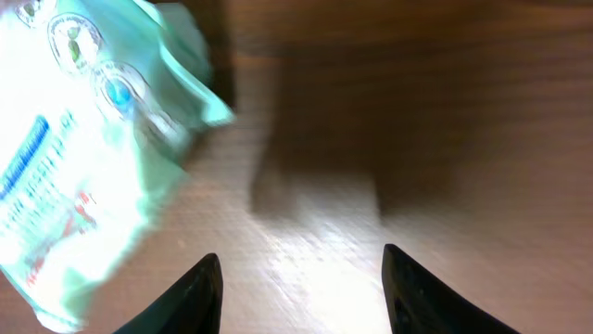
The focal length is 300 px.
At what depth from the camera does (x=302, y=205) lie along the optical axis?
11.8 centimetres

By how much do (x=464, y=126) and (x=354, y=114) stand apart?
0.04 m

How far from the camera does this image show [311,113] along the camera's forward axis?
0.11 metres

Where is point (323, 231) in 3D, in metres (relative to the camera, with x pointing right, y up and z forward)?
(0.012, -0.026, 0.119)

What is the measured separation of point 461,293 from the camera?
4.57 inches

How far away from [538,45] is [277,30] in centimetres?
8.2

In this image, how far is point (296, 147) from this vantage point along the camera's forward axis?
0.368 ft

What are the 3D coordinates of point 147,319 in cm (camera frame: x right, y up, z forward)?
(-3.0, -3.1, 6.1)

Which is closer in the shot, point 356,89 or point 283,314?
point 356,89

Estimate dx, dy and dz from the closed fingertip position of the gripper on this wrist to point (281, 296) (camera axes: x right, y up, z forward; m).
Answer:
(-0.005, -0.022, 0.035)

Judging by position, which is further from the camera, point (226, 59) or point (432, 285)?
point (226, 59)

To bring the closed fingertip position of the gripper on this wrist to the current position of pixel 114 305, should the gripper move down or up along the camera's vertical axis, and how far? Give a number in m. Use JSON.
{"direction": "down", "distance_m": 0.035}

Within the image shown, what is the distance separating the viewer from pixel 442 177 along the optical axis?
106 millimetres

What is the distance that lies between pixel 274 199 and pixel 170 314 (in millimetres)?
62

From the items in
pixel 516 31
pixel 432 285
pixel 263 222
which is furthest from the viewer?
pixel 263 222

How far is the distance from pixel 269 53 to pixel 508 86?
0.08m

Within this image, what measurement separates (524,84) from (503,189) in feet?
0.12

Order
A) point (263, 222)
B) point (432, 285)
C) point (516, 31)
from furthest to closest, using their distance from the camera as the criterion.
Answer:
point (263, 222) > point (516, 31) > point (432, 285)

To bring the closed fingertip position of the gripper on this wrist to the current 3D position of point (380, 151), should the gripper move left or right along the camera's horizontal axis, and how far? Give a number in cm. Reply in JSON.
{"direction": "right", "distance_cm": 3.1}

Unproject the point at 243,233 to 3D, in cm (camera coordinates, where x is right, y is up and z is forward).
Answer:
(-2.1, -2.8, 12.5)

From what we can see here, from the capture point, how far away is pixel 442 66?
9.7 cm

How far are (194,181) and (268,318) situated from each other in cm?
7.0

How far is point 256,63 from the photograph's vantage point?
106 millimetres

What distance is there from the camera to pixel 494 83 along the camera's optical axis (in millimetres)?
96

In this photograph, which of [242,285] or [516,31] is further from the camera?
[242,285]

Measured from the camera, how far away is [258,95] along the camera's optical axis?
0.11 m

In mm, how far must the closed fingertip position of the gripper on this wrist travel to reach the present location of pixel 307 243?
28
